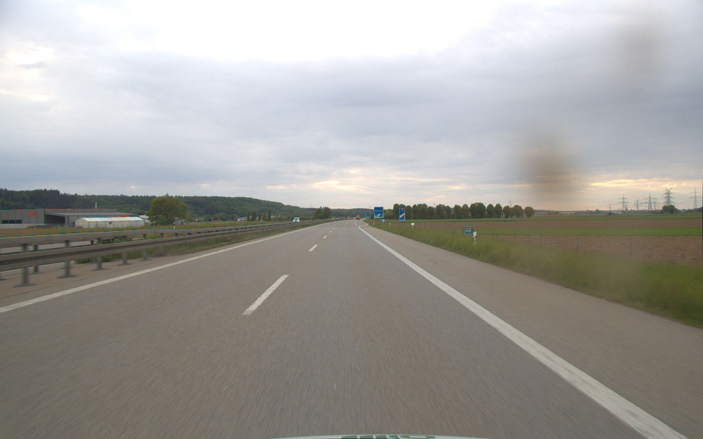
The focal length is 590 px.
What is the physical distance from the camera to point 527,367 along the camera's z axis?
19.9 feet

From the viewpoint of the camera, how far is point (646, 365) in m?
6.27

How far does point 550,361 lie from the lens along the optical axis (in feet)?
20.7

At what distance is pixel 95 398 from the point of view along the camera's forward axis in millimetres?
4882

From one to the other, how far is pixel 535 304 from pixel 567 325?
6.48 ft

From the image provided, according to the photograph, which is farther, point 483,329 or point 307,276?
point 307,276

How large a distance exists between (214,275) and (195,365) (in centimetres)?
927

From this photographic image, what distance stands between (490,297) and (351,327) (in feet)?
13.6

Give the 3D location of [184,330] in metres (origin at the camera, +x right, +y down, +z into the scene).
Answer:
(-2.32, 1.46, 7.93)

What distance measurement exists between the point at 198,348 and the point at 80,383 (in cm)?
164

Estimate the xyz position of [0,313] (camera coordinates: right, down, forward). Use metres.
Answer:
(-5.41, 1.41, 8.96)

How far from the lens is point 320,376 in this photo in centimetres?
571

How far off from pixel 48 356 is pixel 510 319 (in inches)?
245

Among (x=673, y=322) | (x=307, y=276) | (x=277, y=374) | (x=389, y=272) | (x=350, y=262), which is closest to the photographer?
(x=277, y=374)

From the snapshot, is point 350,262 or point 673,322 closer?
point 673,322

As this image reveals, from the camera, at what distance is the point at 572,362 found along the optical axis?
6230mm

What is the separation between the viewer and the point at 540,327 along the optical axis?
8.29 meters

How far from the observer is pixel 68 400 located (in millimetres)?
4815

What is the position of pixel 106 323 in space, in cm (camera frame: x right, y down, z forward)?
(-346, 142, 816)

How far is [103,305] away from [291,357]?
498cm

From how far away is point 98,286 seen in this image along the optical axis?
12444 millimetres

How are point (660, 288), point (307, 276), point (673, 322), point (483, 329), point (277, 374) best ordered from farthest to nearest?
point (307, 276)
point (660, 288)
point (673, 322)
point (483, 329)
point (277, 374)

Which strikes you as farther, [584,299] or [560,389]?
[584,299]
